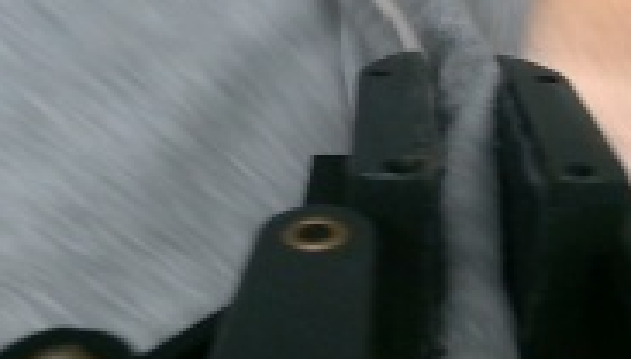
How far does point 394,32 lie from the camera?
0.353 ft

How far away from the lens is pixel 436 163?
0.253 feet

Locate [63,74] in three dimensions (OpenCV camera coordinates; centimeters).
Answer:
(-3.8, -1.6, 11.6)

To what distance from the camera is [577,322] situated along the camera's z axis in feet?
0.250

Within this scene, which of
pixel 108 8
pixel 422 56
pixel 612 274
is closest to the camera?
pixel 612 274

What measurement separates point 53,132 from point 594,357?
0.079 metres

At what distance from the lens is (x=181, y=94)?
112 millimetres

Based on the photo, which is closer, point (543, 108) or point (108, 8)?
point (543, 108)

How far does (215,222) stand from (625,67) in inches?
2.99

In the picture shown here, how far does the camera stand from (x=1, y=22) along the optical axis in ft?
0.398

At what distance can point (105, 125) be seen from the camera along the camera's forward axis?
0.365 feet

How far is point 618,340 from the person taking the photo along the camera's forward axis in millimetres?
70

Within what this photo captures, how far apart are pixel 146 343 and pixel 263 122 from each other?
3.3 cm

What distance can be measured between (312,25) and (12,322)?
58 mm

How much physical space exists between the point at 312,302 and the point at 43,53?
75 millimetres

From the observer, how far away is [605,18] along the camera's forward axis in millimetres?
130

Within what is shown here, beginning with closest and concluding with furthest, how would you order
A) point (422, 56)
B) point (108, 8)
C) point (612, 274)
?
point (612, 274) < point (422, 56) < point (108, 8)

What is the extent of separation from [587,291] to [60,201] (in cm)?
7.1

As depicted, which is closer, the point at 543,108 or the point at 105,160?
the point at 543,108

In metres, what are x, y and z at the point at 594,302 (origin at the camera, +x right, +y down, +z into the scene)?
(0.028, 0.012, 0.075)

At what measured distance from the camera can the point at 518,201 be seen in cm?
8.2

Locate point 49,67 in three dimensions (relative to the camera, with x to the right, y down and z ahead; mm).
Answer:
(-40, -17, 117)
